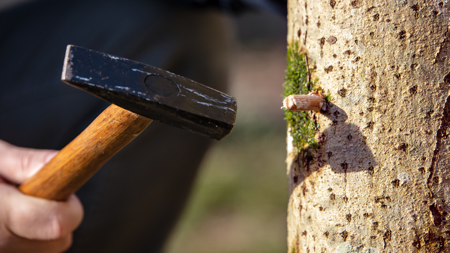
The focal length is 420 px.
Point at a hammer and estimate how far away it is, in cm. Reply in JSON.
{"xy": [126, 116], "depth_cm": 25.2}
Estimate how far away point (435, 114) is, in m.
0.222
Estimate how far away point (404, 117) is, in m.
0.222
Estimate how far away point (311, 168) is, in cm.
24.8
